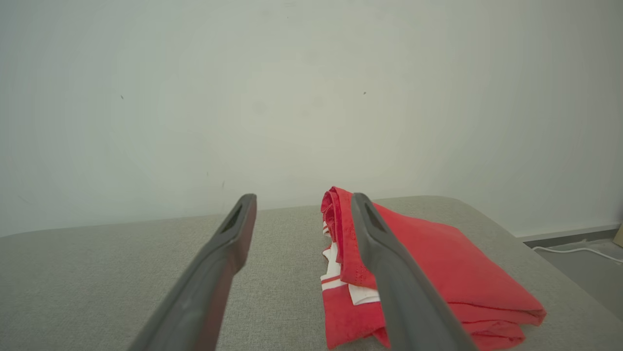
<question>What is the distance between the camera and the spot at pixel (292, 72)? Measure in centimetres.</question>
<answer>52.8</answer>
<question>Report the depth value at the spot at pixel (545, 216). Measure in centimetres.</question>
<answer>69.6</answer>
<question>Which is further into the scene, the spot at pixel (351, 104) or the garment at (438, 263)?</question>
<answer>spot at pixel (351, 104)</answer>
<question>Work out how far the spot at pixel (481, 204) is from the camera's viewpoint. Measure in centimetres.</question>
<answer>66.8</answer>
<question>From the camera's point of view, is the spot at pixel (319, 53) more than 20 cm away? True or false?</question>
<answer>true</answer>
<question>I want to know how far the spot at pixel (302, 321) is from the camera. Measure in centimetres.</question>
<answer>23.7</answer>
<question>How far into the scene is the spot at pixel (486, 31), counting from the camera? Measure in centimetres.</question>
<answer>51.4</answer>
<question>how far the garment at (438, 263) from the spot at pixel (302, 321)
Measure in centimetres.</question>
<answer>14.5</answer>
